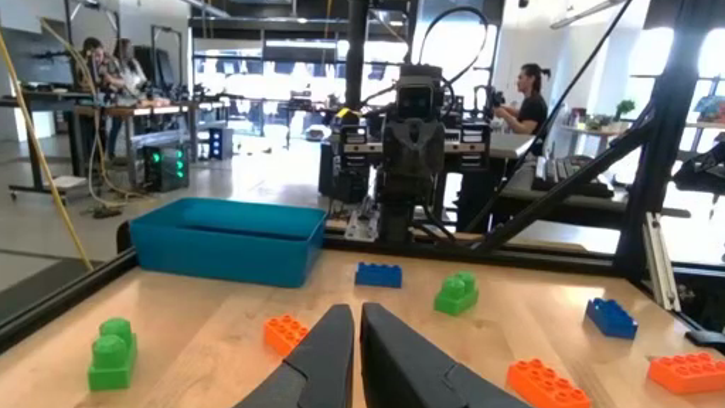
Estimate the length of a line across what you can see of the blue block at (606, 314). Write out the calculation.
Real size ≈ 5.9 cm
Edge pixels: (593, 301), (631, 339)
Size in pixels = √((631 - 593)² + (339 - 301)²) = 54 px
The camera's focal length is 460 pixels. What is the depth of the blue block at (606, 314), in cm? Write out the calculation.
Distance from the camera = focal length · real size / size in pixels = 460 · 5.9 / 54 = 50.3 cm
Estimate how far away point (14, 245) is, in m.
3.126
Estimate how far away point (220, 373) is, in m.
0.414
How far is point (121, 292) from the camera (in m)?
0.561
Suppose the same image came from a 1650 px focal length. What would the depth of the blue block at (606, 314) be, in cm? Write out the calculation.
Distance from the camera = focal length · real size / size in pixels = 1650 · 5.9 / 54 = 180.3 cm
